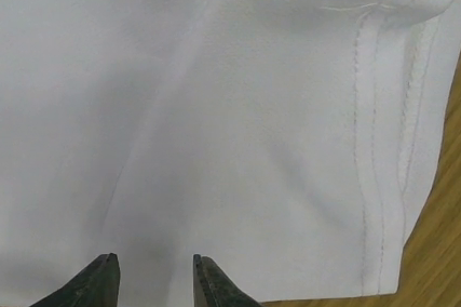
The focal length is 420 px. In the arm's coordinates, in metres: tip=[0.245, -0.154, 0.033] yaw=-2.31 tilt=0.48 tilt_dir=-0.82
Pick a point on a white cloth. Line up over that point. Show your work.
White cloth: pixel (37, 112)
Spot straight below the gripper: (154, 236)
Gap right in the image: about -0.039 m
Gap up in the image: about 0.049 m
Image right, in the arm's axes = (cos(yaw), sin(yaw)) = (cos(-2.31), sin(-2.31)) = (-0.674, -0.739)
Image up, in the arm's axes = (-sin(yaw), cos(yaw)) = (0.739, -0.674)
Move = gap right * image right + gap up * image up = -0.039 * (-0.674, -0.739) + 0.049 * (0.739, -0.674) = (0.062, -0.004) m
Goal = tip + move = (0.245, -0.154) + (0.062, -0.004) = (0.307, -0.158) m
Distance to move = sqrt(0.062^2 + (-0.004)^2) = 0.062 m
Lined up to begin with (within 0.02 m)? 0.062 >= 0.02, so no
